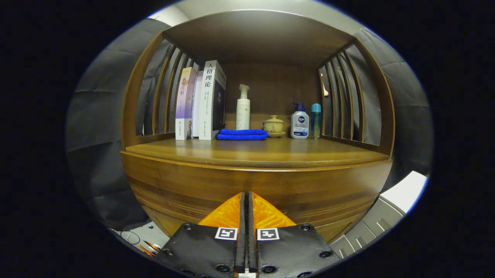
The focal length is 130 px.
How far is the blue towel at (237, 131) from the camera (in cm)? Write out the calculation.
Physical size ≈ 12.5 cm
Endpoints: (220, 131), (267, 132)
Size in the image = √((267 - 220)² + (132 - 131)²) = 47 px
Distance = focal length × physical size / size in the image = 130 × 12.5 / 47 = 34.6 cm
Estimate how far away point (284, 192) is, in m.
0.141
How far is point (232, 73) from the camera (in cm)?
45.5
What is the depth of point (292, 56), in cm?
35.3
